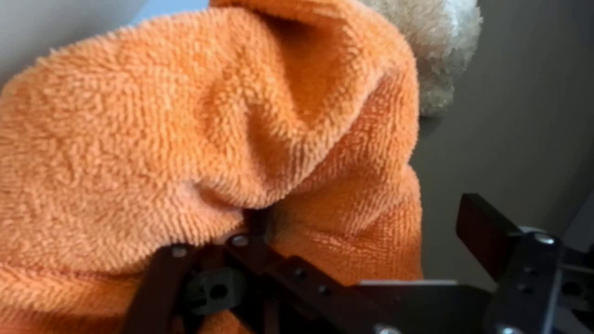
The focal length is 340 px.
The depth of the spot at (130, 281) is 11.1 centimeters.
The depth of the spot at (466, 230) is 15.2 centimeters.
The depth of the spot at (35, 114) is 8.7 centimeters.
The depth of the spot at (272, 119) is 9.8 centimeters.
